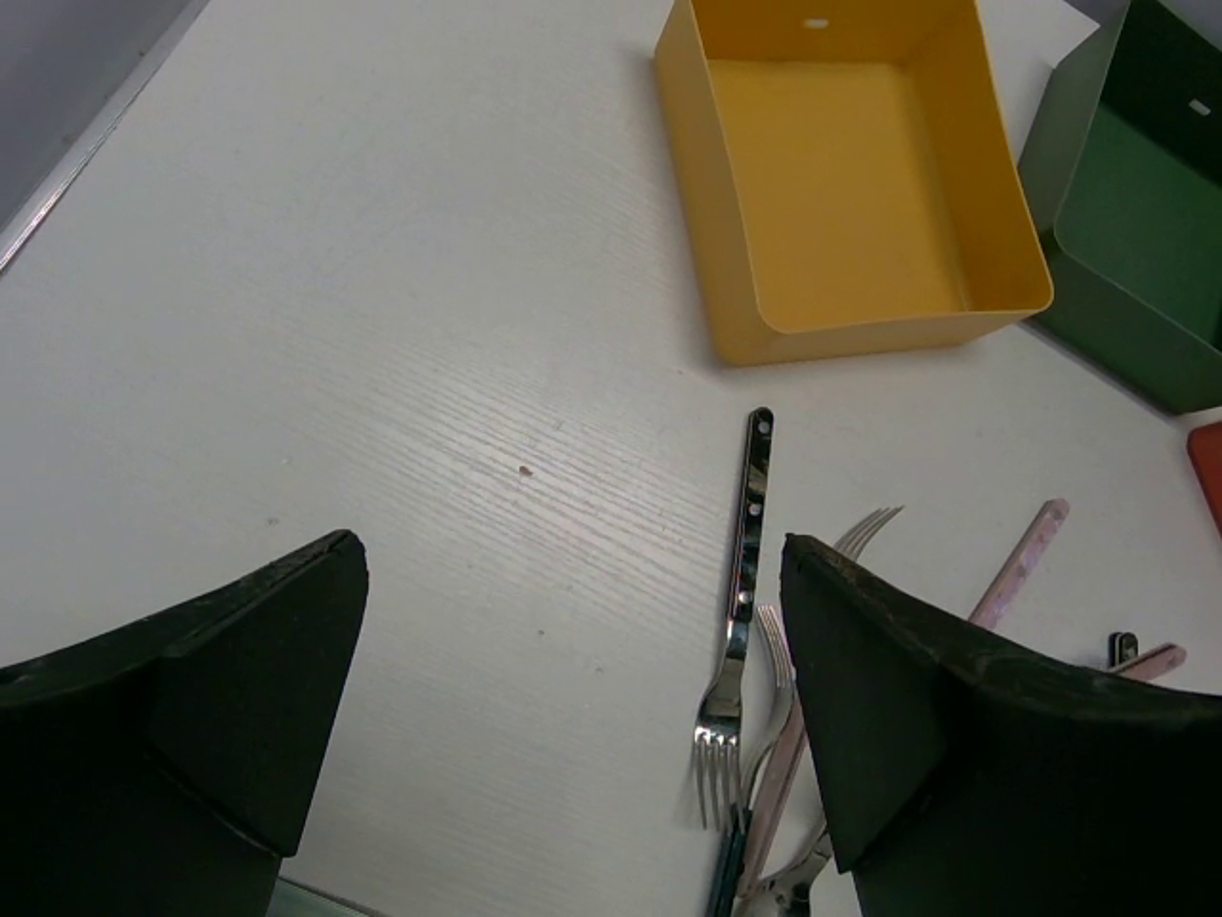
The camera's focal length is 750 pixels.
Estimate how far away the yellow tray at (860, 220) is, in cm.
44.0
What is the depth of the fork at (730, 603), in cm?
37.6
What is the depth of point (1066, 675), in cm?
7.9
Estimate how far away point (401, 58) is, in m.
0.40
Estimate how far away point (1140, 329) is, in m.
0.43
